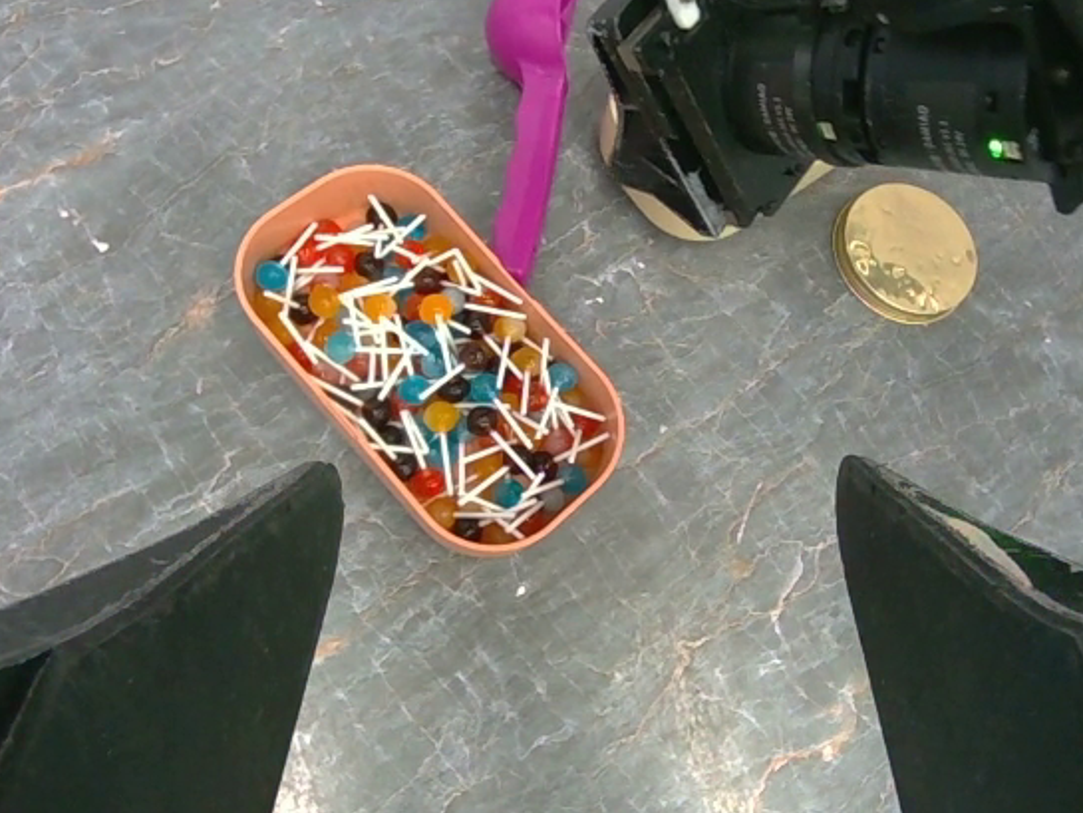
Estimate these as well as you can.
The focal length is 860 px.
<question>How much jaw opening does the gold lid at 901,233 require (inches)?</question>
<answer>3.2</answer>
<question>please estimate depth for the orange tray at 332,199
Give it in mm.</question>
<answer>405</answer>
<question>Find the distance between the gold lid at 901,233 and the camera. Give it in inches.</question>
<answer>19.1</answer>
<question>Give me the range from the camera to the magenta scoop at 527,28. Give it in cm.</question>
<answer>43.3</answer>
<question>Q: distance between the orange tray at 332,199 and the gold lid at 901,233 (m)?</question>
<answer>0.307</answer>
